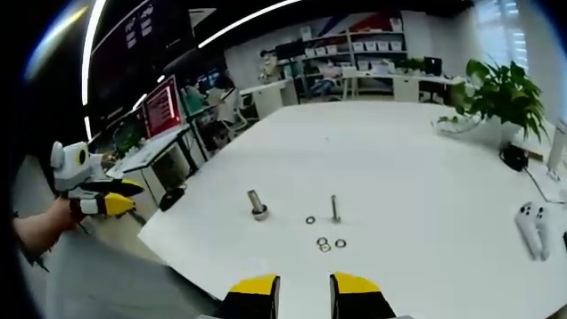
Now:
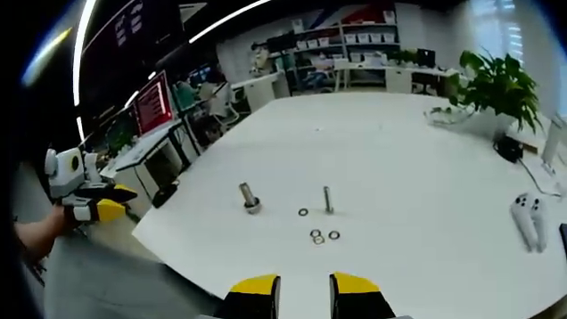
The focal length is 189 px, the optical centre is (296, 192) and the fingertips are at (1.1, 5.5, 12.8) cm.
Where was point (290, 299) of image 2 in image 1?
[293, 306]
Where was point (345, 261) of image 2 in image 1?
[350, 266]
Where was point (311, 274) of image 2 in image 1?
[315, 281]
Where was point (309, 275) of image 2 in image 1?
[313, 282]
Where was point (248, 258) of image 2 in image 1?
[253, 264]
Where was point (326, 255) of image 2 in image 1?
[332, 262]
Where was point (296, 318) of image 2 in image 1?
out of view
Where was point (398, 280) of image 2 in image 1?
[401, 286]
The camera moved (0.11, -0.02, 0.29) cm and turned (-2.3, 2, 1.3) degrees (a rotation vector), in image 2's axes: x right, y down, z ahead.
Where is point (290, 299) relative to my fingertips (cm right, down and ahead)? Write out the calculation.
Match in image 1: (293, 306)
Lens distortion: too large to triangulate
Depth ~ 24.2 cm
Right of the camera ~ -1.0 cm
Down from the camera ~ 15.5 cm
From the fingertips = (right, down, depth) - fingertips = (-1.0, 15.5, 24.2) - (1.1, 5.5, 12.8) = (-2.1, 10.0, 11.4) cm
Would closing now pinch that exact spot? no
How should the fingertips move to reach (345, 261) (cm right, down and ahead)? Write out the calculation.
Match in image 1: (350, 266)
Lens distortion: small
Corrected for the turn = (350, 266) rotated by (2.3, -2, -1.3) degrees = (344, 256)
Shift in y = 256 - 261 = -5 px, too small to triangulate
Depth ~ 27.1 cm
Right of the camera ~ 7.5 cm
Down from the camera ~ 10.6 cm
From the fingertips = (right, down, depth) - fingertips = (7.5, 10.6, 27.1) - (1.1, 5.5, 12.8) = (6.4, 5.1, 14.3) cm
Would closing now pinch that exact spot? no
